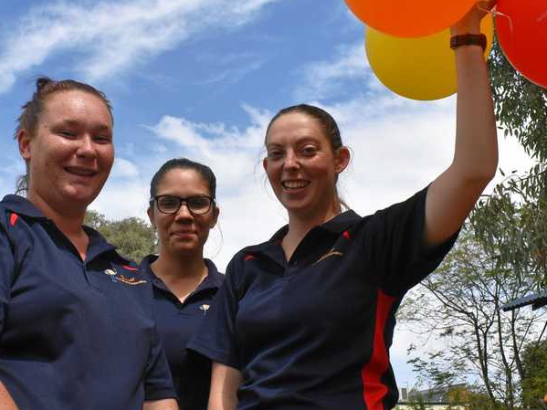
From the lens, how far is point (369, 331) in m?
2.46

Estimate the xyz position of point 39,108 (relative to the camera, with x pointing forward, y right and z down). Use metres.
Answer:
(2.34, -0.64, -0.26)

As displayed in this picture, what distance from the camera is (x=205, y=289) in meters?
3.46

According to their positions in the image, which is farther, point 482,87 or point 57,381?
point 482,87

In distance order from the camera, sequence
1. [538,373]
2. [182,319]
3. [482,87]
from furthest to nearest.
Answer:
1. [538,373]
2. [182,319]
3. [482,87]

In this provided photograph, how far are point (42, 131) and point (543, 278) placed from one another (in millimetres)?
7482

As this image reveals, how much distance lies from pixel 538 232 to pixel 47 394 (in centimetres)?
756

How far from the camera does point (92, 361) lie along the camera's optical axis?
1991 mm

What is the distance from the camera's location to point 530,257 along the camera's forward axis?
29.3ft

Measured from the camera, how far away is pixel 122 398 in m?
2.04

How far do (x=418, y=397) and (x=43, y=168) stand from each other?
23.5 meters

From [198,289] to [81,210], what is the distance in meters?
1.19

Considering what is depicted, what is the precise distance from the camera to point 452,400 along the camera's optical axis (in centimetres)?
2649

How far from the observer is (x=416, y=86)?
2.95 metres

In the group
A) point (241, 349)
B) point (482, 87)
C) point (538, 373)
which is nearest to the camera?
point (482, 87)

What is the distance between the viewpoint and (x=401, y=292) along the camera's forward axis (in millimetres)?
2543

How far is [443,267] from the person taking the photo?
27747 mm

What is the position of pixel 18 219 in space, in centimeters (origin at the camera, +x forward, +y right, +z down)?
(212, -63, 4)

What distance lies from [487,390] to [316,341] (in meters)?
25.8

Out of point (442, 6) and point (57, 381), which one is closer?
point (57, 381)

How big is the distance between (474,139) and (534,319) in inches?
1023

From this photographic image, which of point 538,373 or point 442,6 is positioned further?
point 538,373

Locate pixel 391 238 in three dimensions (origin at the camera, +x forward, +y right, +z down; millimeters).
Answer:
(2444, 320, 92)
